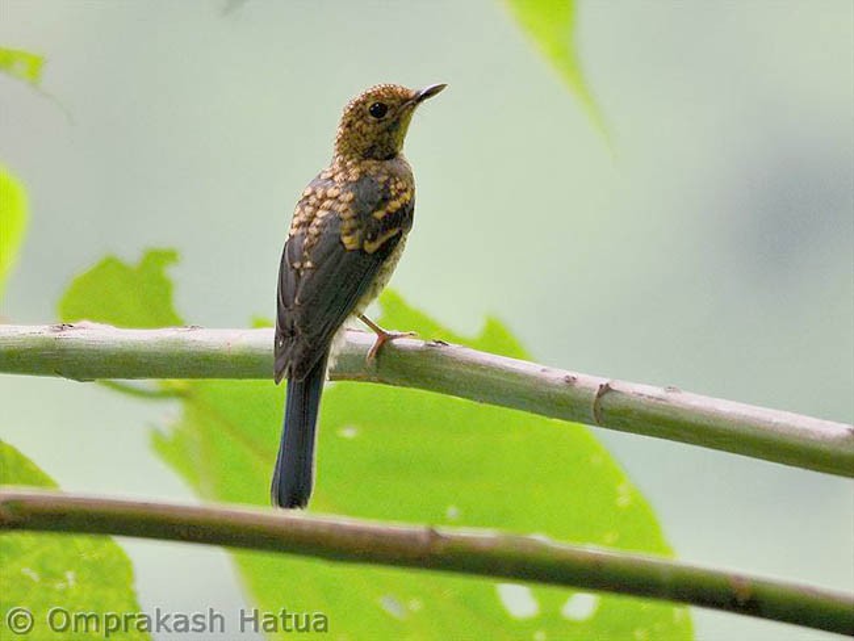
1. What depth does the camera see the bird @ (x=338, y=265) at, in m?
Somewhere near 0.599 meters.
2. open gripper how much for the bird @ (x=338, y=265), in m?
It measures about 0.037 meters.
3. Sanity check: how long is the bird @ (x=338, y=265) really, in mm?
About 145 millimeters, I think.
